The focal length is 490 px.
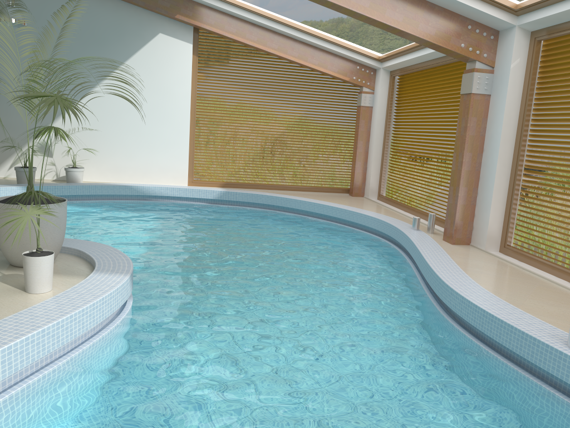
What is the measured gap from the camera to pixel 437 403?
11.0 ft

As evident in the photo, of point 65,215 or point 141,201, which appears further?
point 141,201

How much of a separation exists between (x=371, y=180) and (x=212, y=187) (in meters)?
3.81

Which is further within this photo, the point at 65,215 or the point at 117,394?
the point at 65,215

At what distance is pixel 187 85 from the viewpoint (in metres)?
11.4

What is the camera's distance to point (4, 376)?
3050mm

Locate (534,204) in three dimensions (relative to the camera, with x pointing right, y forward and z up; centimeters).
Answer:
(340, 674, 13)

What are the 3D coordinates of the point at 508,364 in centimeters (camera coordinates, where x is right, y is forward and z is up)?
(183, 404, -123)

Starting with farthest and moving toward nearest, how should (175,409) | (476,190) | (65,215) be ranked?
(476,190) → (65,215) → (175,409)

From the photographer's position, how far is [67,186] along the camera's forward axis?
10.1 metres

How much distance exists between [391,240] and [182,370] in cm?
556

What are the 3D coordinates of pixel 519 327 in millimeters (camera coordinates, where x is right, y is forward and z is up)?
(1873, 3950, -907)

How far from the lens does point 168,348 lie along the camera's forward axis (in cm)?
391

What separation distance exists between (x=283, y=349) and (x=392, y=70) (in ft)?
29.0

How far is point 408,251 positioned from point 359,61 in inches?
231

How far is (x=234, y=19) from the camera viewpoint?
1098 cm

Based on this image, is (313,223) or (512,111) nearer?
(512,111)

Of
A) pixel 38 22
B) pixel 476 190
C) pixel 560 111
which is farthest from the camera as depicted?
pixel 38 22

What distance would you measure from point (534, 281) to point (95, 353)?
4.71 meters

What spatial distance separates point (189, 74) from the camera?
1134 centimetres

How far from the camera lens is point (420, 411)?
3.25m

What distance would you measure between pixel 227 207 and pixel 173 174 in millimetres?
1811

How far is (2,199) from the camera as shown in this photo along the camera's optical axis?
4972mm
